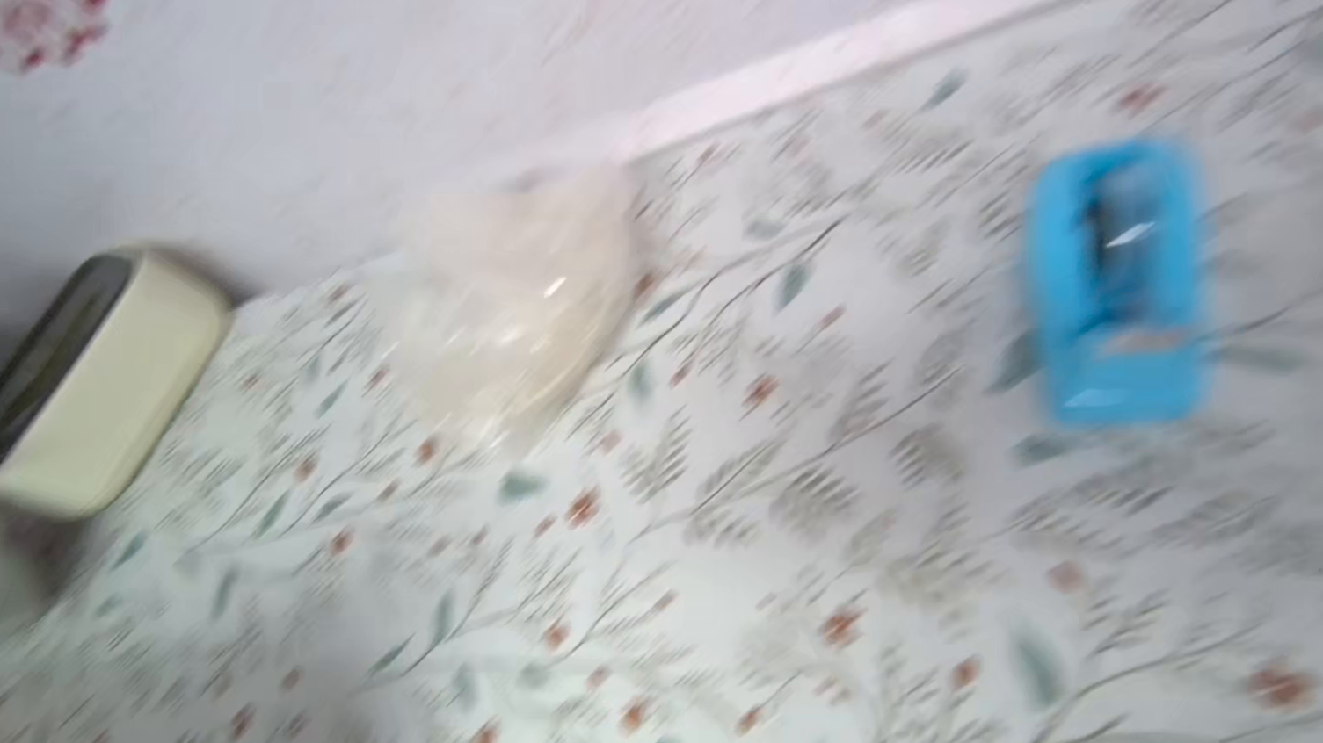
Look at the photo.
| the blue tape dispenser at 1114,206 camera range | 226 millimeters |
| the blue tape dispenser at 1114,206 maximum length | 103 millimeters |
